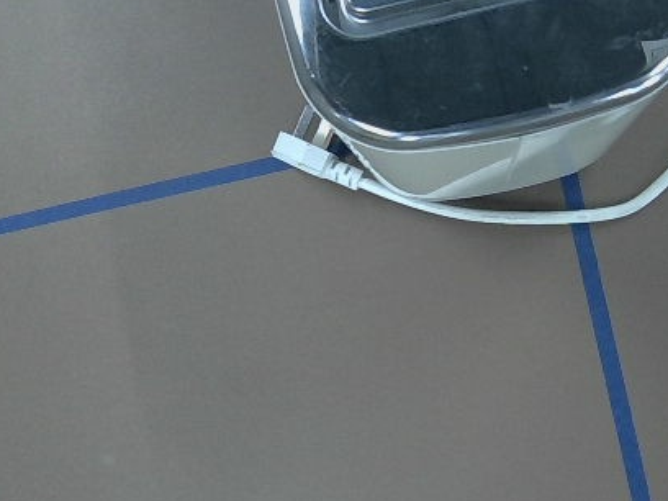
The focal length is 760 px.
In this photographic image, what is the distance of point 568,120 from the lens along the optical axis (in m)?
0.258

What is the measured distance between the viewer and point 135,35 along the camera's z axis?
18.91 inches

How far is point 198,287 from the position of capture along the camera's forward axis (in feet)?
1.517

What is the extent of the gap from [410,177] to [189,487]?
23.7 centimetres

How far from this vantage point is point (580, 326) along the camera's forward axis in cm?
41.9

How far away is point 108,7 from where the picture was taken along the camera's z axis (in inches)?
19.09

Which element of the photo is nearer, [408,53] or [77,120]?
[408,53]

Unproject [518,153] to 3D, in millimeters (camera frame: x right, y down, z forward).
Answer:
(75, -40, 306)

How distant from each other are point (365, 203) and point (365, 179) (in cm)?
2.2

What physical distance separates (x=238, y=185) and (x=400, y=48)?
0.712 ft

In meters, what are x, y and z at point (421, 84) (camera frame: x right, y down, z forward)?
(0.030, -0.057, 0.261)

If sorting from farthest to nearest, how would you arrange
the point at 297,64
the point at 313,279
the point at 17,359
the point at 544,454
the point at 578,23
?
the point at 17,359 > the point at 313,279 > the point at 544,454 > the point at 297,64 > the point at 578,23

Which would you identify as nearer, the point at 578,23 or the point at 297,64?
the point at 578,23

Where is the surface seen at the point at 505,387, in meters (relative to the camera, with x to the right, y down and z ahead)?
(0.097, 0.077, 0.425)

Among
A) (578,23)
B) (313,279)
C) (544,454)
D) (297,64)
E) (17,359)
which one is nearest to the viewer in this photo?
(578,23)

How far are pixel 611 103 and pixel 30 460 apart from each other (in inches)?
15.73

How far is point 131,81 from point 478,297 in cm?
25.1

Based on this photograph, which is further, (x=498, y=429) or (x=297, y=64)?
(x=498, y=429)

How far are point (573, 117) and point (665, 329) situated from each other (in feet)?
0.672

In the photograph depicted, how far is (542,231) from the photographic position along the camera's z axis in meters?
0.426

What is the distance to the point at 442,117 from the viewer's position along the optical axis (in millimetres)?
260

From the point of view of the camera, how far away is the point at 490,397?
42.6 cm

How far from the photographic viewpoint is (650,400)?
41.0 centimetres
